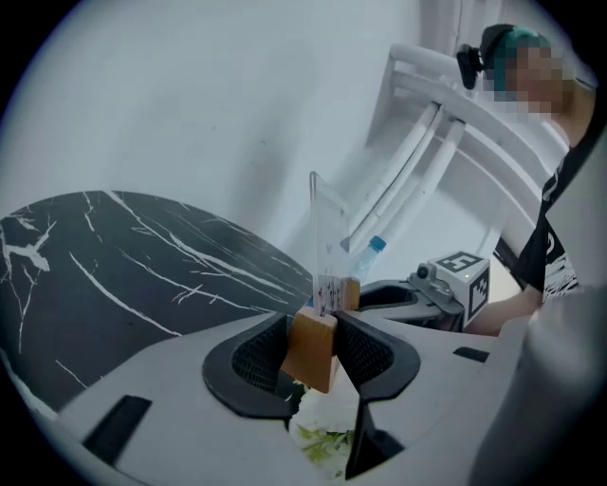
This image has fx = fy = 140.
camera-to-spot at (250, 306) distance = 23 cm.
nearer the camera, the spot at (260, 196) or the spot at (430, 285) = The spot at (430, 285).
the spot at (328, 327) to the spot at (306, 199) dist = 77 cm.
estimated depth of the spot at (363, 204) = 66 cm.
